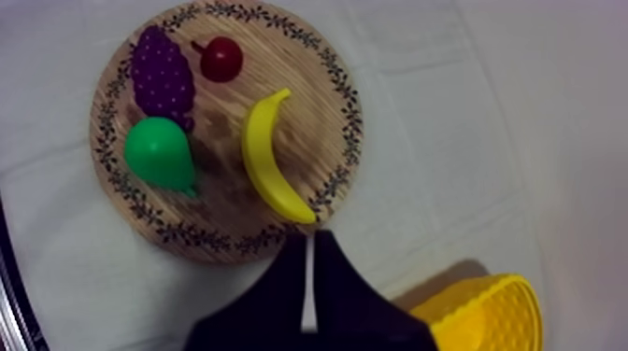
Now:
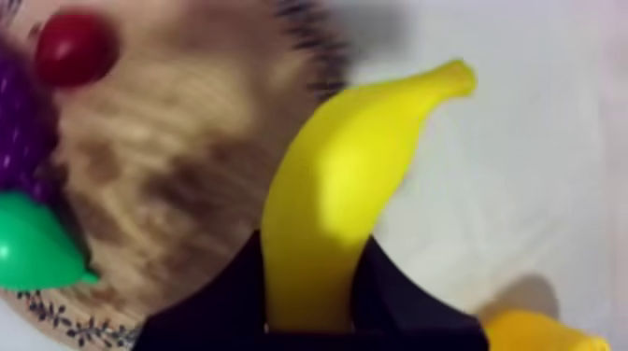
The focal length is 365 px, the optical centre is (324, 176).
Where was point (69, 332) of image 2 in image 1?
[159, 230]
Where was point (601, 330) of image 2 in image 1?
hidden
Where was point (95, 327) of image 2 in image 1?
[182, 228]
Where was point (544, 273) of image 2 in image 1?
[480, 256]
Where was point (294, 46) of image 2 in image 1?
[333, 89]
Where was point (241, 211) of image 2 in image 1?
[296, 168]
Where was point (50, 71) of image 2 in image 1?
[213, 64]
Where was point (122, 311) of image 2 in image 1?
[207, 219]
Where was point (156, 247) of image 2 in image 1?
[241, 182]
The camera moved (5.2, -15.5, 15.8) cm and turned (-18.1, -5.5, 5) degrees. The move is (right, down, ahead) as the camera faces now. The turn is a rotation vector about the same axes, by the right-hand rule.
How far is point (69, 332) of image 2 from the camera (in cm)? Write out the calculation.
Match in image 1: (159, 230)
Lens distortion: too large to triangulate
Estimated depth ≈ 19.8 cm
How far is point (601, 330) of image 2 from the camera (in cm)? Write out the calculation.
Match in image 1: hidden, so can't triangulate
Estimated depth ≈ 36.9 cm
